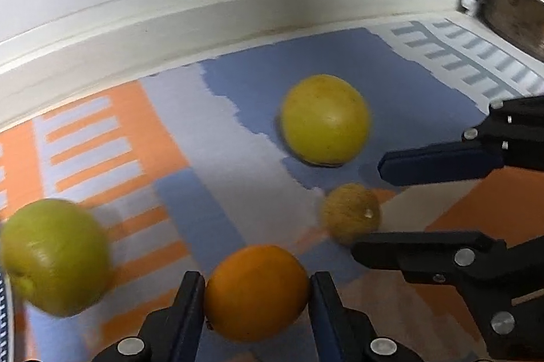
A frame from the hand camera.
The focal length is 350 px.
For the yellow fruit at pixel (325, 120), the width is two inches.
The orange at pixel (255, 295) has a depth from the camera of four inches.
In this image, the depth of the yellow fruit at pixel (325, 120) is roughly seven inches.
Given the green apple at pixel (55, 259) and the steel pot at pixel (528, 19), the farther one from the lens is the steel pot.
